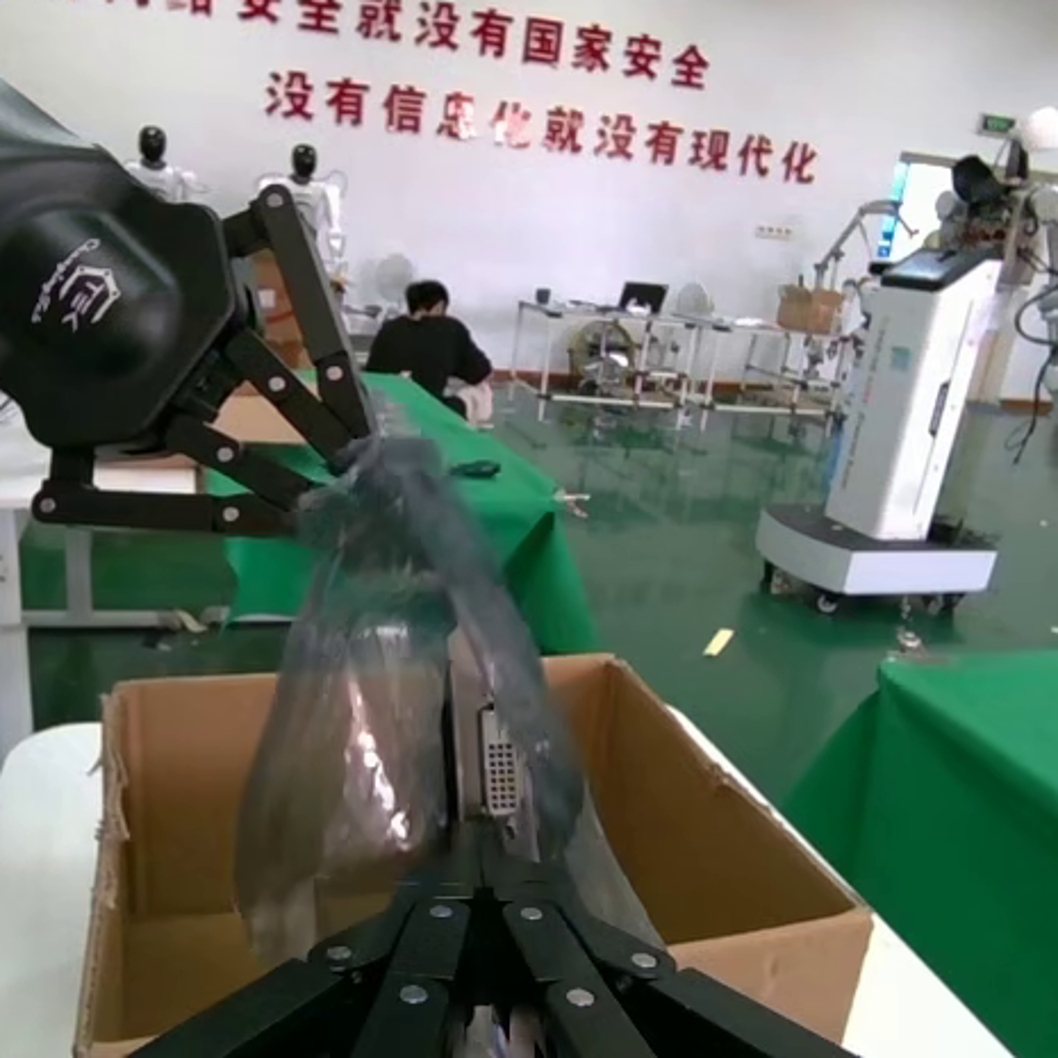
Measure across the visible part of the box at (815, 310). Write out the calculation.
Physical span ≈ 35.6 cm
Edge pixels: (781, 304), (839, 315)
Span in the image = √((839 - 781)² + (315 - 304)²) = 59 px
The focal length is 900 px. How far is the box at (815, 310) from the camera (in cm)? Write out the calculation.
Distance = focal length · physical span / span in the image = 900 · 35.6 / 59 = 543.1 cm
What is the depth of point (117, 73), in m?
5.05
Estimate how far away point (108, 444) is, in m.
0.25
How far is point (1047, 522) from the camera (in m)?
4.34
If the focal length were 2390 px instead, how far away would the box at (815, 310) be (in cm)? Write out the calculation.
Distance = focal length · physical span / span in the image = 2390 · 35.6 / 59 = 1442.1 cm
